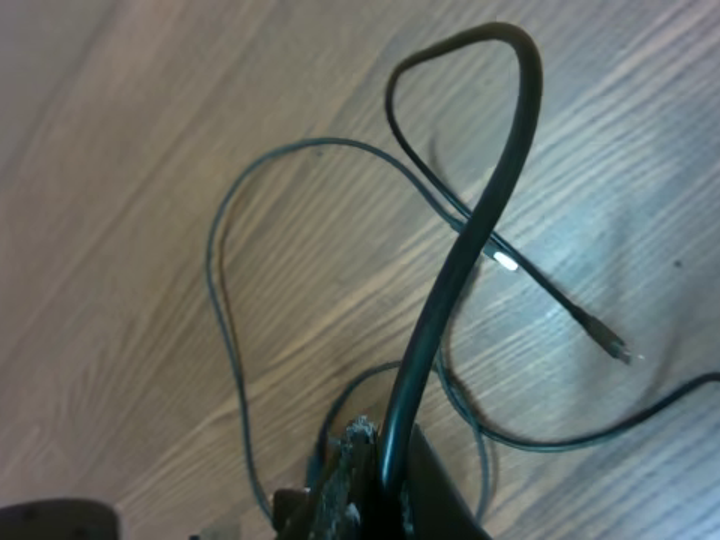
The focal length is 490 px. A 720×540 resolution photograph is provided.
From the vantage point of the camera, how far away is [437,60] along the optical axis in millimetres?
320

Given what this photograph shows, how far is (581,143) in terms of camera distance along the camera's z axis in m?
0.276

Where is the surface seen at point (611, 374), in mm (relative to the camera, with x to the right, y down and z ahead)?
(144, 60, 268)

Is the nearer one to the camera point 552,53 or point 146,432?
point 552,53

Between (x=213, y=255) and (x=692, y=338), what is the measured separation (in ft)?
1.138

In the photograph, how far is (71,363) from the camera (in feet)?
1.673

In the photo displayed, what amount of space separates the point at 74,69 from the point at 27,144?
0.340 ft

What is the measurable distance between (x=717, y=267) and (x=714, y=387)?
0.209ft

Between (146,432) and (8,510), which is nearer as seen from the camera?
(8,510)

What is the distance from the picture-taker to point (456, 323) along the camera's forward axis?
31.3 cm

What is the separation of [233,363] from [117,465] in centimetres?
18.0

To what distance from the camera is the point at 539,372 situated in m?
0.287

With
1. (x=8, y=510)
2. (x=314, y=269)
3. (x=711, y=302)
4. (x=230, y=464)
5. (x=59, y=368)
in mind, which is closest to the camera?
(x=8, y=510)

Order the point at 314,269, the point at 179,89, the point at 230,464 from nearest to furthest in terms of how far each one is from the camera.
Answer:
1. the point at 314,269
2. the point at 230,464
3. the point at 179,89

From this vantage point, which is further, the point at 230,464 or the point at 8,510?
the point at 230,464

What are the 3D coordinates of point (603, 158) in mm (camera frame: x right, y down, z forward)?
(141, -65, 270)

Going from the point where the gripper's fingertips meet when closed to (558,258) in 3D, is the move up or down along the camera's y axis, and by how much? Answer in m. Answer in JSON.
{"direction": "up", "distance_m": 0.041}

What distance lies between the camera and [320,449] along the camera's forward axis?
1.193ft

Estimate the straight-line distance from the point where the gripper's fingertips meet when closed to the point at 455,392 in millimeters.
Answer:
229

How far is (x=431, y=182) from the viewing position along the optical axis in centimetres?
32.1

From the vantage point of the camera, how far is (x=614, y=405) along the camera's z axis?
267mm

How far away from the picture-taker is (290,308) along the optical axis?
0.377m

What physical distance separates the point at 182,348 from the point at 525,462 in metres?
0.296

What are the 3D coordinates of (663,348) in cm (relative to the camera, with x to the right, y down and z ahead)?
(16.7, 4.3, 25.5)

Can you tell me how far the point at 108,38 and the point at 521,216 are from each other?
1.428 feet

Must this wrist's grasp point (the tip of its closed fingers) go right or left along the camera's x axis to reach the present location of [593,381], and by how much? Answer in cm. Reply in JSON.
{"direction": "right", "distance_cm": 12.9}

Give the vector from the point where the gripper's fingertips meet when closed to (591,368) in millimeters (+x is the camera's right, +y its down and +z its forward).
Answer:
(128, 23, 178)
